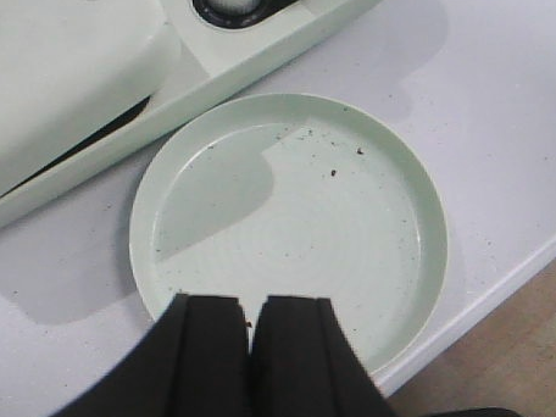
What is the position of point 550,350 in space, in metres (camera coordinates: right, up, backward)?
(0.489, -0.255, -1.107)

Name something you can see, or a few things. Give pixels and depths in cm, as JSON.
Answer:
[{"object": "empty green plate", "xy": [289, 231], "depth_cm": 36.2}]

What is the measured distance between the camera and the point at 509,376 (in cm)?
108.7

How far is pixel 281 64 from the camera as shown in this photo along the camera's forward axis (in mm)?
376

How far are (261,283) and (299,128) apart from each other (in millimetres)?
106

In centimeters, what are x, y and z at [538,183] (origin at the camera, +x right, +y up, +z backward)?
(16.5, 1.6, -38.8)

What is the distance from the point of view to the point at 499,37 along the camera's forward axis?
431 mm

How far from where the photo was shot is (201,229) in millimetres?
359

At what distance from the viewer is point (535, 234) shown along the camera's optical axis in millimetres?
375

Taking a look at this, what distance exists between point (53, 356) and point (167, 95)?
0.16m

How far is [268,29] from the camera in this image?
1.152ft

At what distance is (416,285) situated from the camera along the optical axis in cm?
35.1

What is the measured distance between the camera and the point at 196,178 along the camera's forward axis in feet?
1.22

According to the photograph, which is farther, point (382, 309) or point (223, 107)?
point (223, 107)

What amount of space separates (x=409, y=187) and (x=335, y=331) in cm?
28.4

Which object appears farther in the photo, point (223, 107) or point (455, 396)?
point (455, 396)

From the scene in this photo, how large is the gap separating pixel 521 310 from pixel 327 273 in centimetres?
89.8

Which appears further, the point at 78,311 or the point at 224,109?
the point at 224,109
